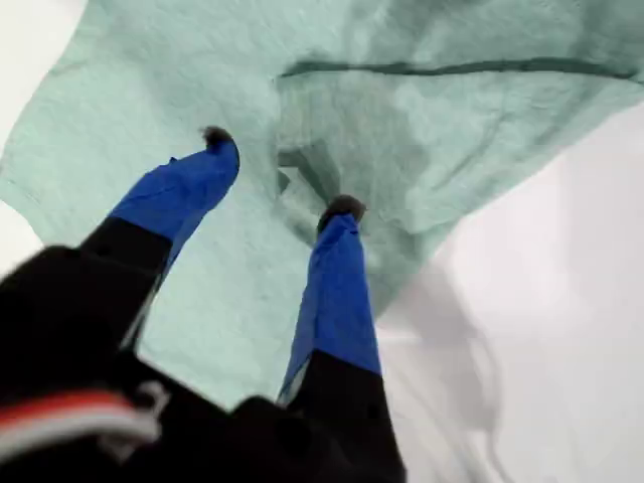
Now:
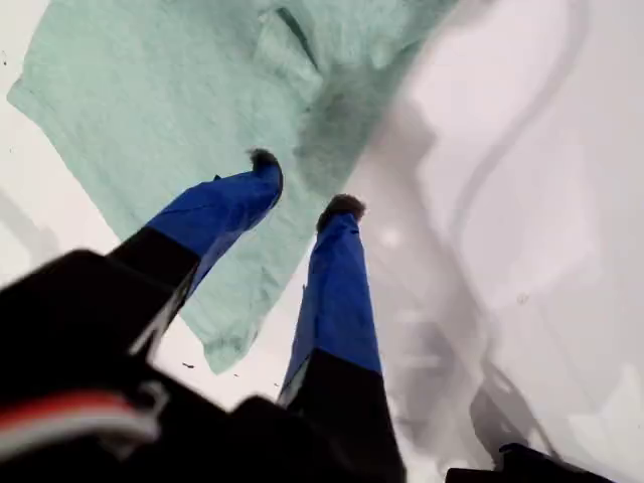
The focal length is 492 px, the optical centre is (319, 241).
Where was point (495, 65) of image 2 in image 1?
[513, 232]
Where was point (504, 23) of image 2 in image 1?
[524, 195]
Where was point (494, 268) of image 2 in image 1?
[501, 412]
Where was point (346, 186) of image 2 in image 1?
hidden
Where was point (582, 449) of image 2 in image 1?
out of view
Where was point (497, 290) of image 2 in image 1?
[503, 432]
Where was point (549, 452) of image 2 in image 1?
out of view
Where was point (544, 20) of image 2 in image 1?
[566, 199]
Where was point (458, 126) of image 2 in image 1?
[471, 280]
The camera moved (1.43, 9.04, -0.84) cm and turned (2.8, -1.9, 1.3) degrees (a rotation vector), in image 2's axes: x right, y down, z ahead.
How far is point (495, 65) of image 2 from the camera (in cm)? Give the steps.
Same point in image 1: (513, 232)
Lens distortion: small
With the camera's turn undone = (513, 232) rotated by (-2.8, 1.9, -1.3) degrees = (532, 251)
Shift in y = 251 − 65 = 186 px
Pixels from centre = 251 − 241 = 10 px
Depth = (focal length × move down − pixels from centre × move ahead) / shift = (492 × 9.04 − 10 × (-0.84)) / 186 = (4447.68 − (-8.4)) / 186 = 4456.08 / 186 = 24.0 cm
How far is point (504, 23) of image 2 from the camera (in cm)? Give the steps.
Same point in image 1: (524, 195)
Lens distortion: small
With the camera's turn undone = (524, 195) rotated by (-2.8, 1.9, -1.3) degrees = (542, 214)
Shift in y = 214 − 23 = 191 px
Pixels from centre = 214 − 241 = -27 px
Depth = (focal length × move down − pixels from centre × move ahead) / shift = (492 × 9.04 − (-27) × (-0.84)) / 191 = (4447.68 − 22.68) / 191 = 4425 / 191 = 23.2 cm
